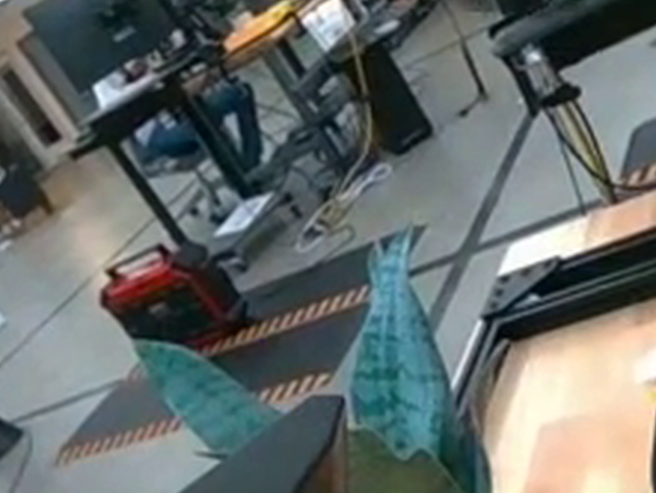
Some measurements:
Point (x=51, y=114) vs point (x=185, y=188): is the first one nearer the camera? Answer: No
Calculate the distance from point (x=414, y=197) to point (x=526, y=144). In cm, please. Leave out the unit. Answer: 51
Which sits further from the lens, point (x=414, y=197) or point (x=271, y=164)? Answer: point (x=271, y=164)
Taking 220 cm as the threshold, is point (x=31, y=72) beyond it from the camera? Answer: Yes
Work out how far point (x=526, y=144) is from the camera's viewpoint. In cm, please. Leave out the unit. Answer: 371
